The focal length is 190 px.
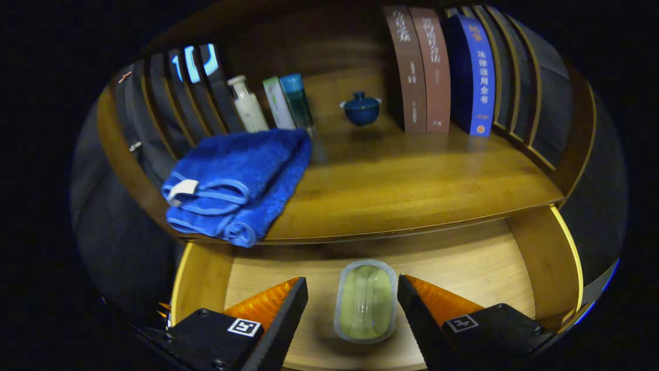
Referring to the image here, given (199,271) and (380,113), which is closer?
(199,271)

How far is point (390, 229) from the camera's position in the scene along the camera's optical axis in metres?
0.147

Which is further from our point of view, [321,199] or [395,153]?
[395,153]

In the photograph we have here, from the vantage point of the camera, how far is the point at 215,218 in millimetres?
168

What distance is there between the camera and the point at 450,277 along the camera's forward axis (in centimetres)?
19.1

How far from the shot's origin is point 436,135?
0.258 meters

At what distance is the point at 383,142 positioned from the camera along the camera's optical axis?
0.270 meters

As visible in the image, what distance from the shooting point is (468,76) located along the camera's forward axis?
0.180 m

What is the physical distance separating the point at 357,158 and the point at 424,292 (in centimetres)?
19.7

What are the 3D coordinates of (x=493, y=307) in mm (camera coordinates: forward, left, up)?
(47, -77, -66)

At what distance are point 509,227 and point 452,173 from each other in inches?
7.31

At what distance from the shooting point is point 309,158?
0.270 m

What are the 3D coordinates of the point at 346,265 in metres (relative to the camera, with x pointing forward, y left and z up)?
(0.252, -0.022, -0.130)

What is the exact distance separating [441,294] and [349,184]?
0.152m

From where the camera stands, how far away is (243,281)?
267 mm

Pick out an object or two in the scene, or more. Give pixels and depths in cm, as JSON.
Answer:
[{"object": "pale green oblong container", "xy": [365, 301], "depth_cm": 20.0}, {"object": "table", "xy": [406, 188], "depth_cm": 18.2}]

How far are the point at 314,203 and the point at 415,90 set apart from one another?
0.226 m

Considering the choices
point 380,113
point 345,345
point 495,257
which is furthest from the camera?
point 380,113
